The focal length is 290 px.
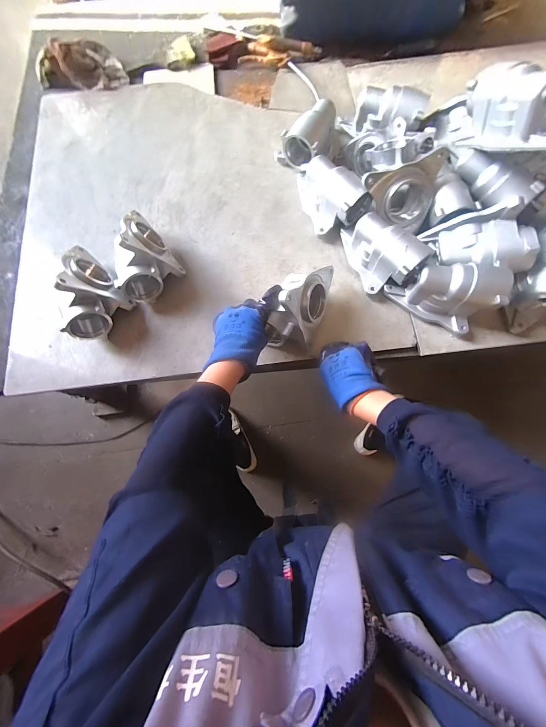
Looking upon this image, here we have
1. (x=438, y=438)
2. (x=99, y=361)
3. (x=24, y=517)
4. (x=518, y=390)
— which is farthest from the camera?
(x=518, y=390)

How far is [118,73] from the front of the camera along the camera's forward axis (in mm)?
728

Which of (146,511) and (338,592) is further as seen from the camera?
(146,511)

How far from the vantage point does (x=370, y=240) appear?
526mm

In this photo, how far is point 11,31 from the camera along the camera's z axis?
53.01 inches

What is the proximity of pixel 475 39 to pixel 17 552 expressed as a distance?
6.277 ft

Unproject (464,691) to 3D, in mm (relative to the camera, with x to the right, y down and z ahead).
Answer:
(91, 156, 136)

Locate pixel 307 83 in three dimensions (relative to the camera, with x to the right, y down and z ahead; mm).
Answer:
(82, -673, 689)

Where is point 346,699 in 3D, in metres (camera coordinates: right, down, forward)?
(0.032, 0.145, 0.124)

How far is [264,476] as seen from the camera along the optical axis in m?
0.903

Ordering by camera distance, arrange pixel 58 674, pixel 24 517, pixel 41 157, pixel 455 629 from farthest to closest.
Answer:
pixel 24 517, pixel 41 157, pixel 455 629, pixel 58 674

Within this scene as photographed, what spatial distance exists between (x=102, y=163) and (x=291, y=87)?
0.490 metres

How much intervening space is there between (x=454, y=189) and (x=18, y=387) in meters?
0.872

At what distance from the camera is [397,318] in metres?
0.552

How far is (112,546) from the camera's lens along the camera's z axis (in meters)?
0.229

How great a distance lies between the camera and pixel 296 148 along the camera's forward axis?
23.92 inches

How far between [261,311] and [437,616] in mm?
391

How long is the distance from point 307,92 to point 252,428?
2.988 feet

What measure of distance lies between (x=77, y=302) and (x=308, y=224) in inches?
18.41

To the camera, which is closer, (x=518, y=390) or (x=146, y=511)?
(x=146, y=511)

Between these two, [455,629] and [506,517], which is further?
[506,517]

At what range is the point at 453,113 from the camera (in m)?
0.591

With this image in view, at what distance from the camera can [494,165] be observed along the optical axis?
49.2 cm
